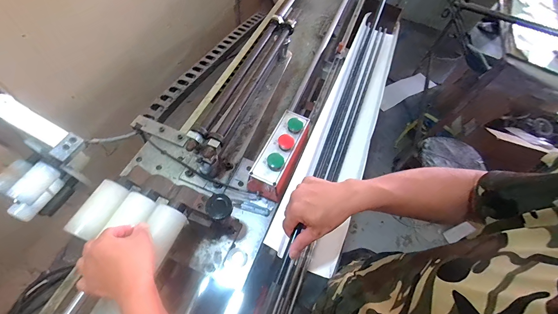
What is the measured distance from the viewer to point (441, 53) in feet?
5.949

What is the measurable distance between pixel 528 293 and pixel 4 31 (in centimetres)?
170.1

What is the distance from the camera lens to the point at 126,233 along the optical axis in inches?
16.90

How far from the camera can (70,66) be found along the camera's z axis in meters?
1.239

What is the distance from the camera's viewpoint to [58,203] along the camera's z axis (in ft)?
1.625

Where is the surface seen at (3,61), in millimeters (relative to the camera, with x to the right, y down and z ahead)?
(-1155, -403, 1113)

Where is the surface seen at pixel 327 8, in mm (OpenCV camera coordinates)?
(241, -744, 1327)

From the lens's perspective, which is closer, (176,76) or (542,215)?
(542,215)

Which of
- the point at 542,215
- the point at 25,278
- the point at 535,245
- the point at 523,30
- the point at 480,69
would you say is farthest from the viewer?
the point at 480,69

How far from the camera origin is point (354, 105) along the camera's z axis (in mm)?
878

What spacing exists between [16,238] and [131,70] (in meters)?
0.882

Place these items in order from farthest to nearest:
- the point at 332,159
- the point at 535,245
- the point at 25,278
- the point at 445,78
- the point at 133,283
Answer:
the point at 445,78 > the point at 25,278 > the point at 332,159 > the point at 133,283 > the point at 535,245

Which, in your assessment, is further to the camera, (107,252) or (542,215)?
(107,252)

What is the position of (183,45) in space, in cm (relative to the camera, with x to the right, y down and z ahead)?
(-49.0, -57.1, 135.4)

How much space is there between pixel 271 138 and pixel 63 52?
118.2cm

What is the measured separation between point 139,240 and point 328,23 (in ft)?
3.961

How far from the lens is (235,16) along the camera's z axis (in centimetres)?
190.0

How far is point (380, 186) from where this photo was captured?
15.71 inches

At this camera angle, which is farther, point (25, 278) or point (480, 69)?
point (480, 69)

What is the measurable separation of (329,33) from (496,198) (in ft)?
3.431

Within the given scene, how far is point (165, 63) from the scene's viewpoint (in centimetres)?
138.6

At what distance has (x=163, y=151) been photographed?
70.5 cm

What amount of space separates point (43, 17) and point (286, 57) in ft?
3.538
